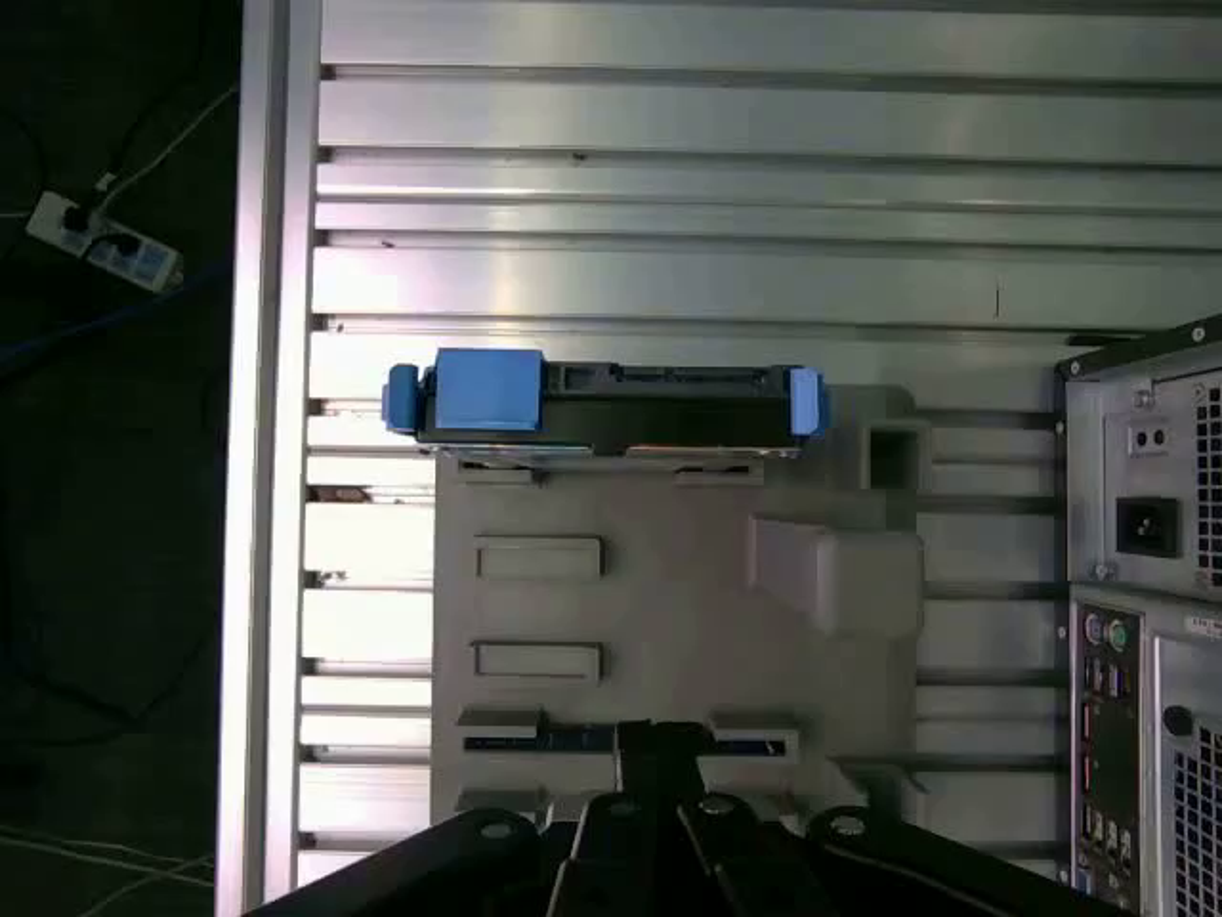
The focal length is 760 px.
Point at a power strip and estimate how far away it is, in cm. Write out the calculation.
Pixel: (149, 266)
Opposite edges: (97, 265), (117, 224)
Span in pixels = √((117 − 97)² + (265 − 224)²) = 46 px
Actual span ≈ 7.0 cm
Depth = focal length × actual span / span in pixels = 760 × 7.0 / 46 = 115.7 cm
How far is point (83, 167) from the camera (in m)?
1.174
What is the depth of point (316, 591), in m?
0.348
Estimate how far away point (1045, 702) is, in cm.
34.7
